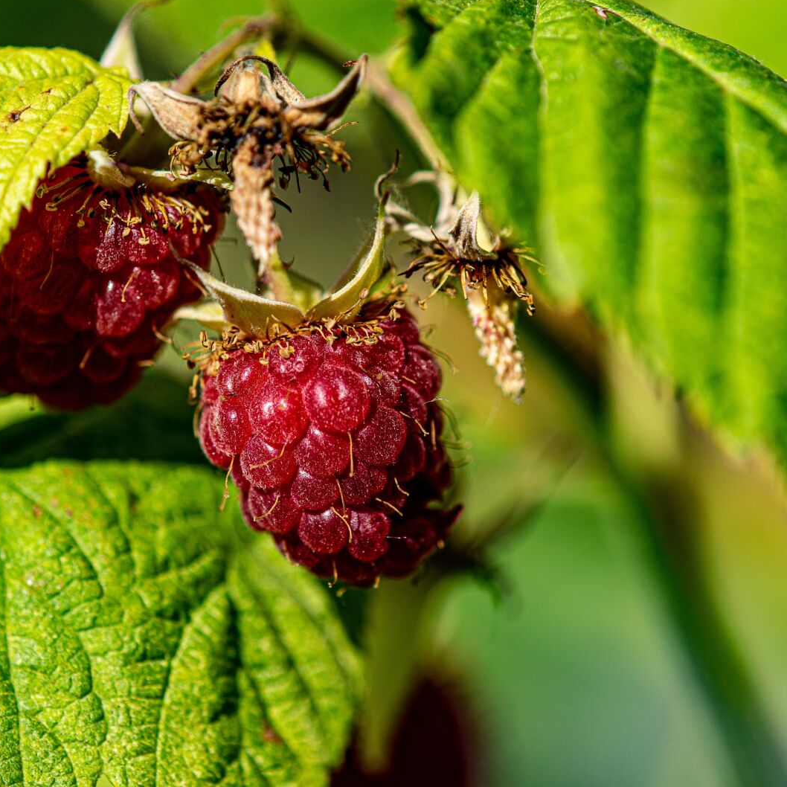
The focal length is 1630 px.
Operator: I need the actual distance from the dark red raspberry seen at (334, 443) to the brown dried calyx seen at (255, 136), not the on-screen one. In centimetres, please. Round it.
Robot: 2 centimetres
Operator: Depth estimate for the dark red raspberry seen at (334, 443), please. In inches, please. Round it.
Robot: 4 inches
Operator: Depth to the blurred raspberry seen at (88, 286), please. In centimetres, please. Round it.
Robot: 12 centimetres
